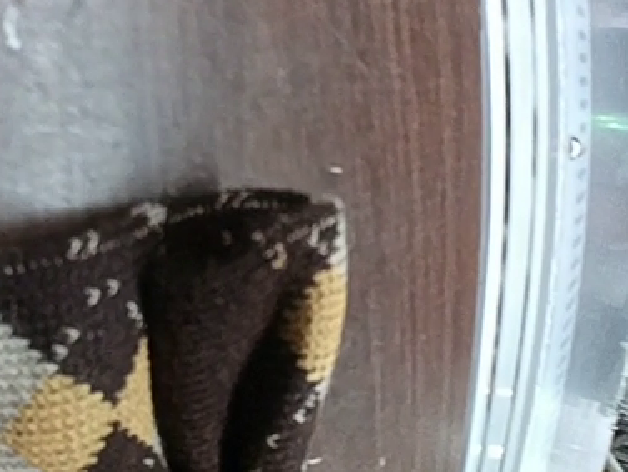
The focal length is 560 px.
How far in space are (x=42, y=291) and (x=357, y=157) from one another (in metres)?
0.074

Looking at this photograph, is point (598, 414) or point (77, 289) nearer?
point (77, 289)

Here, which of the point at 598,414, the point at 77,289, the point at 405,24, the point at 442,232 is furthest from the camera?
the point at 598,414

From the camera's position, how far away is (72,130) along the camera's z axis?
2.62 inches

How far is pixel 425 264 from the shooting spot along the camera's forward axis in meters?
0.145

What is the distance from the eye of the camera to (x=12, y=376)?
0.054 metres

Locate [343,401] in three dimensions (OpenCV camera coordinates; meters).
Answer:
(0.007, 0.038, 0.125)

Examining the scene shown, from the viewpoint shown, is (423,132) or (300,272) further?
(423,132)

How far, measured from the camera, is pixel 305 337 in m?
0.072

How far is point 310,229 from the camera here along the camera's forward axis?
0.069m

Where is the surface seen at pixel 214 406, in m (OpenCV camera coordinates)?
(-0.013, 0.023, 0.071)

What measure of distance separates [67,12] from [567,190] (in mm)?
222

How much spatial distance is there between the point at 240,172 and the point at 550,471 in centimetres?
35.0

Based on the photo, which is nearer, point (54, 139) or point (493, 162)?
point (54, 139)

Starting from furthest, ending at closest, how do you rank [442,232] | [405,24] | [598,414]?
[598,414]
[442,232]
[405,24]

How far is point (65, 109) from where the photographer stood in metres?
0.065

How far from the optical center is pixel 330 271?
0.072m

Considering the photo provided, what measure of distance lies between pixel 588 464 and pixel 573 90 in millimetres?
471

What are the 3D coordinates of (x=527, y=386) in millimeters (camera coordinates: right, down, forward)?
(100, 69, 244)

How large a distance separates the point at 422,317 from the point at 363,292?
32mm

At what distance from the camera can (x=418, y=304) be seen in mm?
147

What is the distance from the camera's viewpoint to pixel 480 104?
160 mm

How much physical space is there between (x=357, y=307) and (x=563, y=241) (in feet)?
0.518
